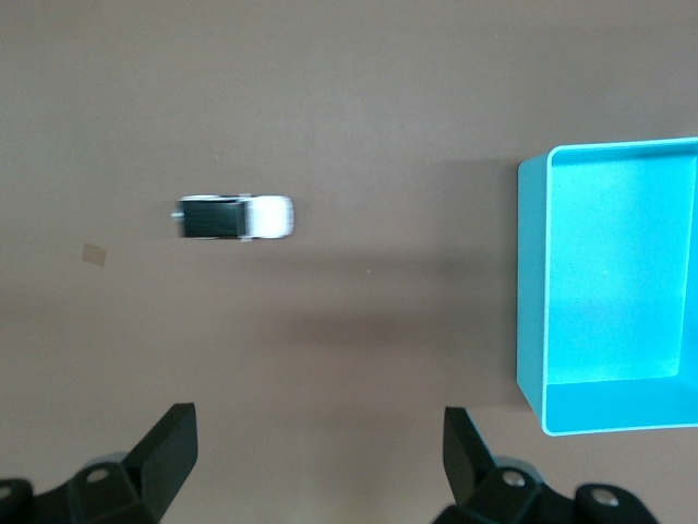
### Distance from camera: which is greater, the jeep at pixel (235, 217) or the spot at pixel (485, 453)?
jeep at pixel (235, 217)

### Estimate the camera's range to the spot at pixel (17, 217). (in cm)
53.5

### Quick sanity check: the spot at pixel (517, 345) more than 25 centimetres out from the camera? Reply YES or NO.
YES

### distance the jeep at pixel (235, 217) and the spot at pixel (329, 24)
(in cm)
25.4

